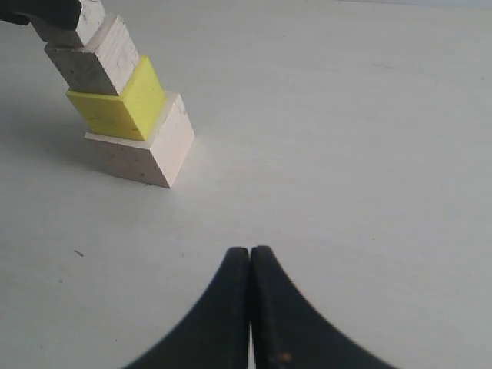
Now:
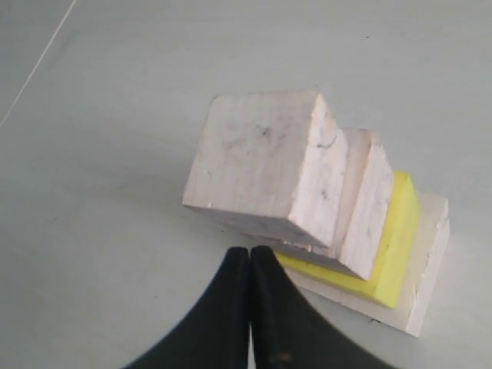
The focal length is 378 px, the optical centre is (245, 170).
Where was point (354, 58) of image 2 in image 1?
[153, 48]
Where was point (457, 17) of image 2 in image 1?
[213, 31]
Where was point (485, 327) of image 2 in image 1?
[207, 178]
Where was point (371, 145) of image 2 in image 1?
[117, 18]
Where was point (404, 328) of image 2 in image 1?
[149, 148]
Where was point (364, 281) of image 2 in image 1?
[118, 97]
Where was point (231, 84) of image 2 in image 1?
hidden
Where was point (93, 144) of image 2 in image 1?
out of view
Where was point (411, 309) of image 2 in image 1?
[154, 140]
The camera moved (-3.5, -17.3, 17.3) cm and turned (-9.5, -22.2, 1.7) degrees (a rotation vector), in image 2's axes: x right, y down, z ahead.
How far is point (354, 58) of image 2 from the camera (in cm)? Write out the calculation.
In image 1: (153, 48)
Lens distortion: small
With the camera's turn undone = (153, 48) rotated by (9.5, 22.2, -1.7) degrees = (296, -22)
Shift in y = -22 − 58 = -80 px
Pixels from centre = -22 − 170 = -192 px
Depth = (focal length × move down − pixels from centre × move ahead) ÷ shift = (378 × (-17.3) − (-192) × 17.3) ÷ (-80) = (-6539.4 − (-3321.6)) ÷ (-80) = -3217.8 ÷ (-80) = 40.2 cm
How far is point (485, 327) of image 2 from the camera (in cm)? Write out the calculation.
In image 1: (207, 178)
Lens distortion: small
With the camera's turn undone = (207, 178) rotated by (9.5, 22.2, -1.7) degrees = (357, 112)
Shift in y = 112 − 327 = -215 px
Pixels from centre = 112 − 170 = -58 px
Depth = (focal length × move down − pixels from centre × move ahead) ÷ shift = (378 × (-17.3) − (-58) × 17.3) ÷ (-215) = (-6539.4 − (-1003.4)) ÷ (-215) = -5536 ÷ (-215) = 25.7 cm
